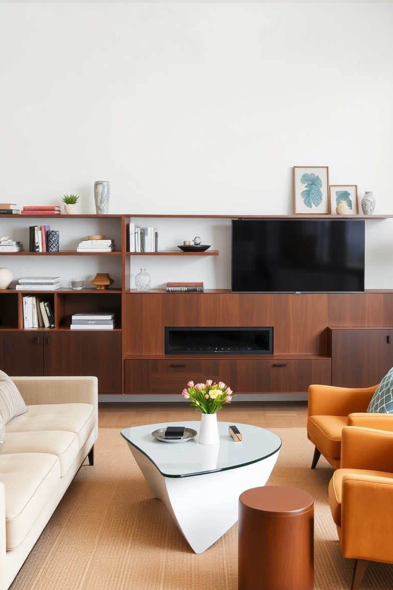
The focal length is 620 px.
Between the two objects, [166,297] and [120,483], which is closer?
[120,483]

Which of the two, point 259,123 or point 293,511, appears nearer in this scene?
point 293,511

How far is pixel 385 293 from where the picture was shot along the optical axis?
506 cm

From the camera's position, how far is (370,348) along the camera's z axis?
5.02 m

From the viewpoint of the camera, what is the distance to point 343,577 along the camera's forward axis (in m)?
2.60

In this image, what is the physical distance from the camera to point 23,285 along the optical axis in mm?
5198

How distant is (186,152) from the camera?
17.6 ft

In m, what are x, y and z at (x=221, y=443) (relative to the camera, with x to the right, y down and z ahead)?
(0.13, 0.75, 3.16)

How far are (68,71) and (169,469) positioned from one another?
152 inches

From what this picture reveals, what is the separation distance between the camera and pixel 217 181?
211 inches

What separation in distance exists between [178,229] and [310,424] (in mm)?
2292

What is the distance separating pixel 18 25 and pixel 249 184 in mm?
2372

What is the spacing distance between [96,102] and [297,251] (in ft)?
6.98

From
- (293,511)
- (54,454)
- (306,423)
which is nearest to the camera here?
(293,511)

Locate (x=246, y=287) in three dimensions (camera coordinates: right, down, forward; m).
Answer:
(0.42, -0.07, 5.19)

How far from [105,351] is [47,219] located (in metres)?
1.26

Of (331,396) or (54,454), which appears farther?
(331,396)

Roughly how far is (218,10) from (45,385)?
11.3ft

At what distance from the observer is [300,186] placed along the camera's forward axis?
5334 millimetres

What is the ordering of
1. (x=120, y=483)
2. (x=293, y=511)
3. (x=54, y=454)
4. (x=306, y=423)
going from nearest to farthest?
(x=293, y=511), (x=54, y=454), (x=120, y=483), (x=306, y=423)

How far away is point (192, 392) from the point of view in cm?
303

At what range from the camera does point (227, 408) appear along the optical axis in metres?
5.40

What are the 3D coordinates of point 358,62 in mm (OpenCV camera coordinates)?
(1391, -1990, 5331)
